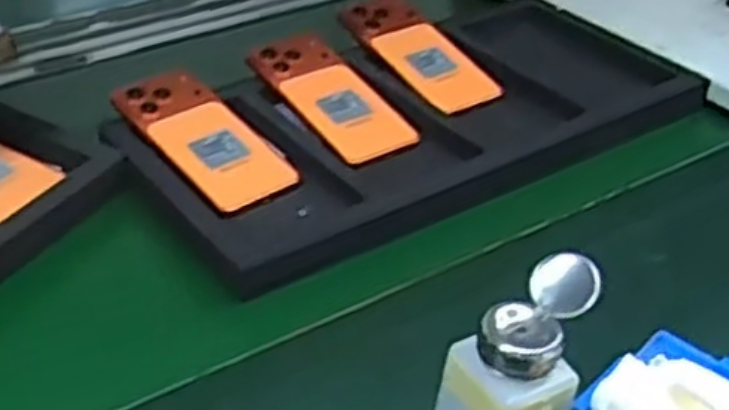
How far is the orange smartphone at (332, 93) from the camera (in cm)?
82.0
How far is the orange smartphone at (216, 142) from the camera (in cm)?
75.8
